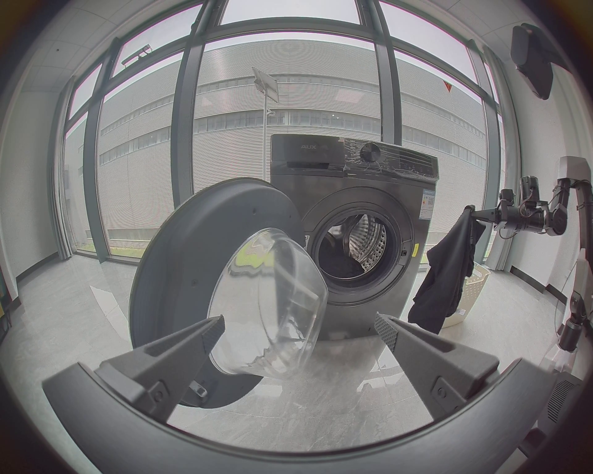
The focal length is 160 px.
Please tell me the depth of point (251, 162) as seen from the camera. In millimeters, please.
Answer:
1019 millimetres
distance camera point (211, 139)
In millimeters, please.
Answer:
957 millimetres
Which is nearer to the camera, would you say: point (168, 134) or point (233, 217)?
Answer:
Point (233, 217)
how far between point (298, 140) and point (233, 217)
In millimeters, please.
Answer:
346 millimetres
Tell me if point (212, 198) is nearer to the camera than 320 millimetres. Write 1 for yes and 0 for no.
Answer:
1
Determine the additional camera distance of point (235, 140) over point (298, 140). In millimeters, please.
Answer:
551 millimetres
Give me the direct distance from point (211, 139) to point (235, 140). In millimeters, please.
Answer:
191 millimetres
